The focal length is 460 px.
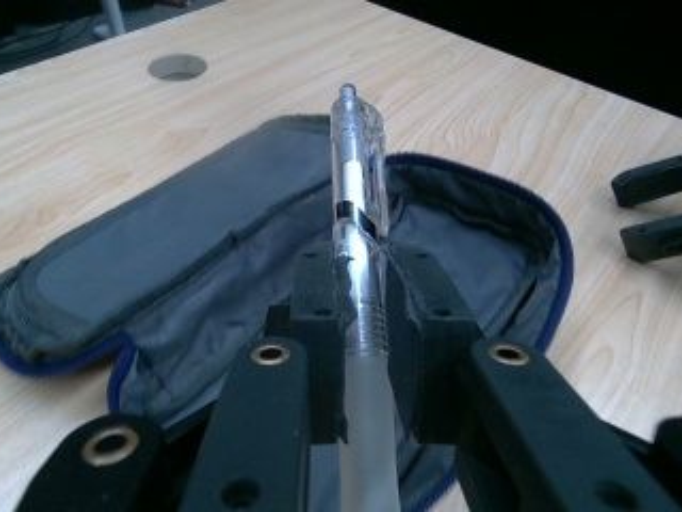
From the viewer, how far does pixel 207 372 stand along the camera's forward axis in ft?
0.667

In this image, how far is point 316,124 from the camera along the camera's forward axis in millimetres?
296

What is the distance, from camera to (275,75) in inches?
15.61

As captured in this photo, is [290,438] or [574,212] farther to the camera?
[574,212]

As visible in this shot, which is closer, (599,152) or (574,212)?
(574,212)

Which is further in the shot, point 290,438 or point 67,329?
point 67,329

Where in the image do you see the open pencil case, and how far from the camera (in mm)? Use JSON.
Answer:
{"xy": [184, 229], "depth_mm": 227}

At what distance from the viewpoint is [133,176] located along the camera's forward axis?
0.294 metres

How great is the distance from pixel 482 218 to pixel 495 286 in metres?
0.046

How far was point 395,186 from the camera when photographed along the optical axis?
0.278 m

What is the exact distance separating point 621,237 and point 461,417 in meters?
0.272

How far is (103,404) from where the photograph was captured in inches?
7.67

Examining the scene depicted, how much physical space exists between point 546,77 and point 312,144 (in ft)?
0.921

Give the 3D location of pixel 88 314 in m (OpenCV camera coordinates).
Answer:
(-0.103, 0.024, 0.182)

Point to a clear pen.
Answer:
(359, 201)

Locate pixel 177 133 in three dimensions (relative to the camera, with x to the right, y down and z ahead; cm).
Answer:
(-11.9, -8.9, 33.0)

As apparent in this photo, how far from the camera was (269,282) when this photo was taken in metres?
0.229

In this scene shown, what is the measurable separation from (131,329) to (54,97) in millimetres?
264

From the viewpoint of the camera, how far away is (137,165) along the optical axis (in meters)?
0.302
